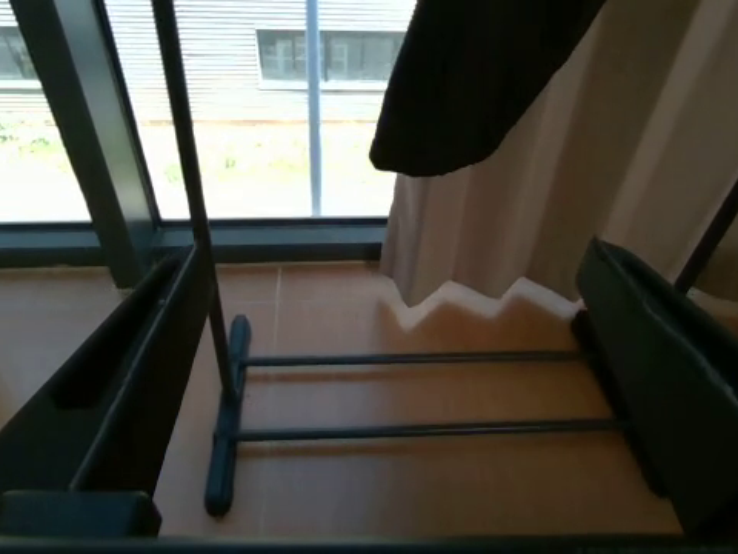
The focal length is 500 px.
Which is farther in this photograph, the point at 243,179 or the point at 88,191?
the point at 243,179

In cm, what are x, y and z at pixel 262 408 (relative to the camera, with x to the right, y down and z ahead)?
(-20.8, 25.5, 96.9)

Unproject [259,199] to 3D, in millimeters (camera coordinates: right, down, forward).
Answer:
(-277, -196, 1261)

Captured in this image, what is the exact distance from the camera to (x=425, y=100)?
0.403 m

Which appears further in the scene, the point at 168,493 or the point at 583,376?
the point at 583,376

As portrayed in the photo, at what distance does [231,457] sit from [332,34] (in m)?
0.829

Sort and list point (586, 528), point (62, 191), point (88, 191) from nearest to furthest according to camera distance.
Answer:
point (586, 528) < point (88, 191) < point (62, 191)

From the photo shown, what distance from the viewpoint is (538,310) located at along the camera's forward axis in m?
1.211

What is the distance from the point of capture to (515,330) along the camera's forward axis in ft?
3.784

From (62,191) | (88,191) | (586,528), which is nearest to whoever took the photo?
(586,528)

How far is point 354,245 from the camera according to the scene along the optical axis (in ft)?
4.126

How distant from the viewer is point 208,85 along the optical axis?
41.64 inches

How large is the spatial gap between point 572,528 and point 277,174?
3.117 feet

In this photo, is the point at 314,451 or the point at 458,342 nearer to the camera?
the point at 314,451

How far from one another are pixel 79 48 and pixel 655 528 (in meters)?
1.259

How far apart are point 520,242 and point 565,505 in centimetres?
51.8

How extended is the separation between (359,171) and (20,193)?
0.830 m

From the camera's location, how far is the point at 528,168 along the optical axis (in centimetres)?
94.5

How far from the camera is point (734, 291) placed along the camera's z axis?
118.9 cm

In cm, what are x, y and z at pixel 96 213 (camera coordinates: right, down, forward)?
(-56.8, -13.3, 103.0)

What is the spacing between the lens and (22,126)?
3.607ft

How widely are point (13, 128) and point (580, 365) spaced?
1.354 metres

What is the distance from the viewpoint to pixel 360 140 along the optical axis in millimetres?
1172
